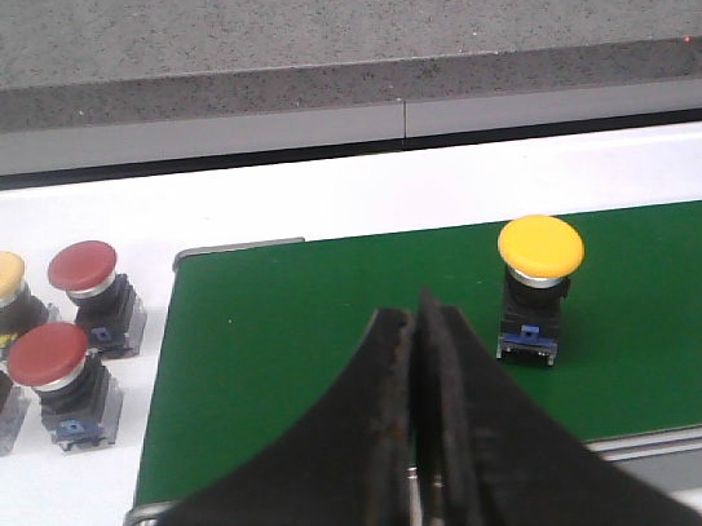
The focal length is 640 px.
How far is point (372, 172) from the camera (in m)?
0.55
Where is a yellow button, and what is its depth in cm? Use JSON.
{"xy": [538, 244], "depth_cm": 30.0}
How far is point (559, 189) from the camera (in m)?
0.53
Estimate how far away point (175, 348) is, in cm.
34.2
